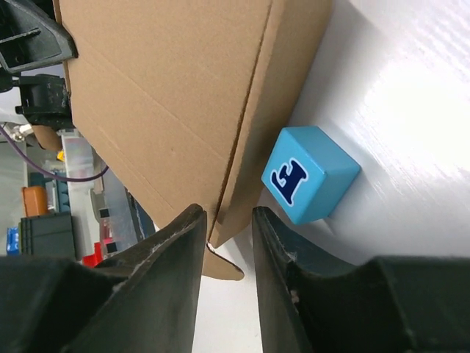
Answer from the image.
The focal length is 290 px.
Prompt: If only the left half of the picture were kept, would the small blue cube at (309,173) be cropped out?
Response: yes

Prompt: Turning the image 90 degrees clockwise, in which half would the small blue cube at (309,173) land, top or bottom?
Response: bottom

